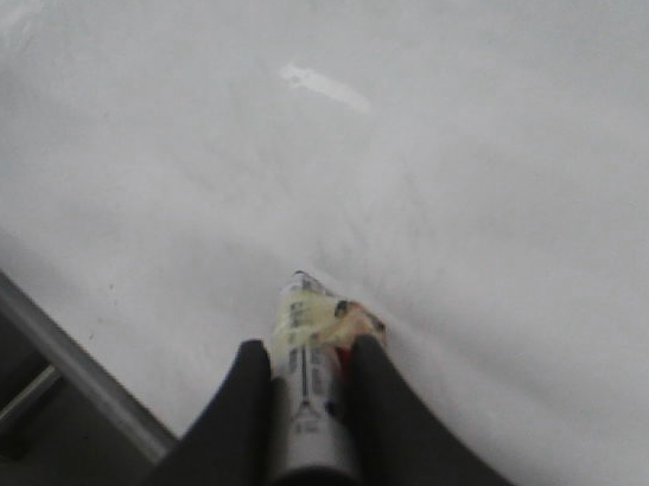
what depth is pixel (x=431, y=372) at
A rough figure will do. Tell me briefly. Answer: Roughly 197 millimeters.
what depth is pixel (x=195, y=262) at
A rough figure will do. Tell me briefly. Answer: Roughly 249 millimeters.
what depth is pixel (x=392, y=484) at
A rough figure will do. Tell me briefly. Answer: Roughly 69 millimeters.
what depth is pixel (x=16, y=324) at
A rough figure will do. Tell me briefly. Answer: Roughly 323 millimeters.
